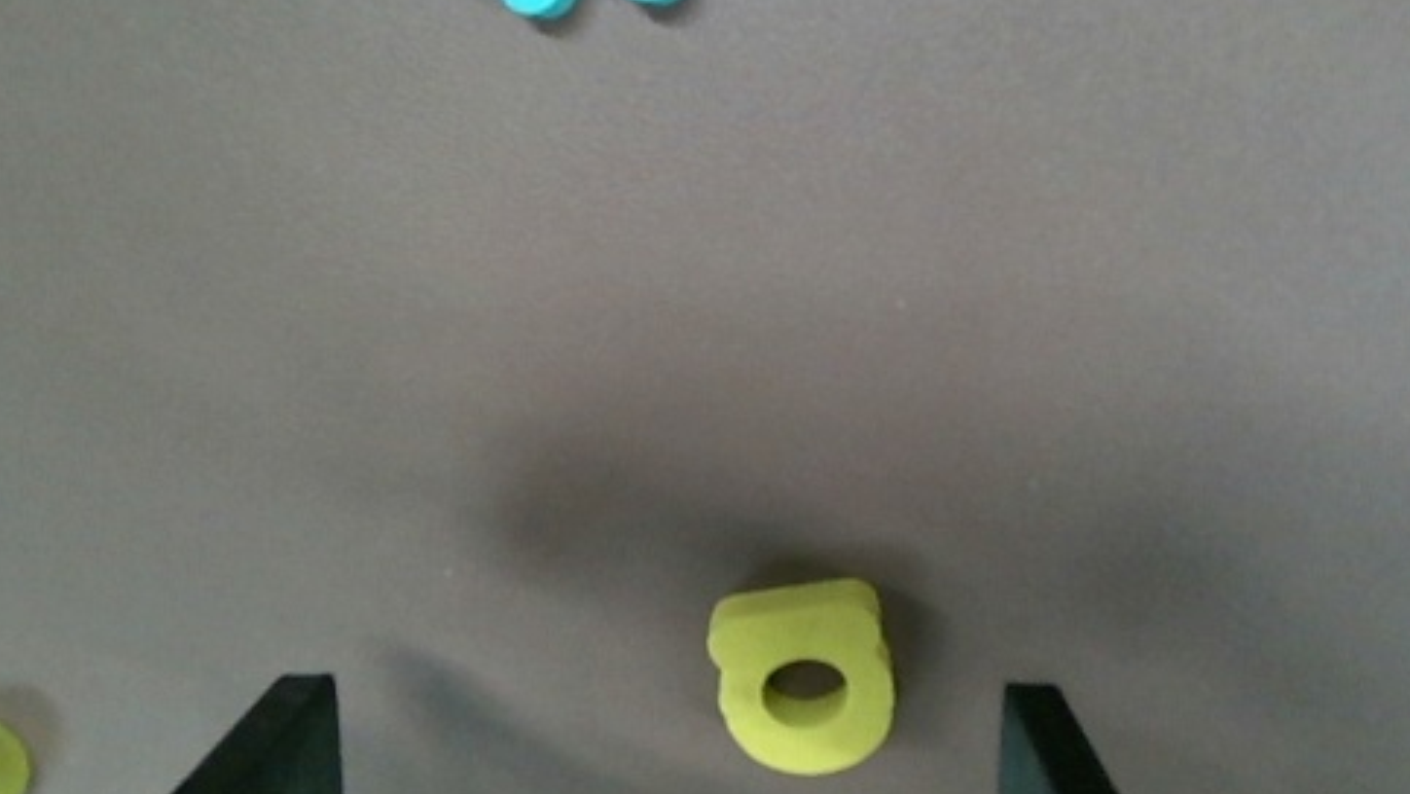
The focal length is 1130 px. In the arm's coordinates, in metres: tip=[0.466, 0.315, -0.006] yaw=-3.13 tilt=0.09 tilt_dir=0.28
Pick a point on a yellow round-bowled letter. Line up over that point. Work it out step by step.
Yellow round-bowled letter: pixel (807, 681)
Spot straight below the gripper: (682, 707)
Gap right in the image ≈ 0.018 m
Gap up in the image ≈ 0.005 m
Image right, in the arm's axes = (cos(yaw), sin(yaw)) = (cos(-3.13), sin(-3.13)) = (-1.000, -0.012)
Image up, in the arm's axes = (-sin(yaw), cos(yaw)) = (0.012, -1.000)
Move = gap right * image right + gap up * image up = 0.018 * (-1.000, -0.012) + 0.005 * (0.012, -1.000) = (-0.018, -0.005) m
Goal = tip + move = (0.466, 0.315) + (-0.018, -0.005) = (0.448, 0.310) m
Distance to move = sqrt((-0.018)^2 + (-0.005)^2) = 0.019 m
Lined up before the move (within 0.02 m)? 0.019 < 0.02, so yes
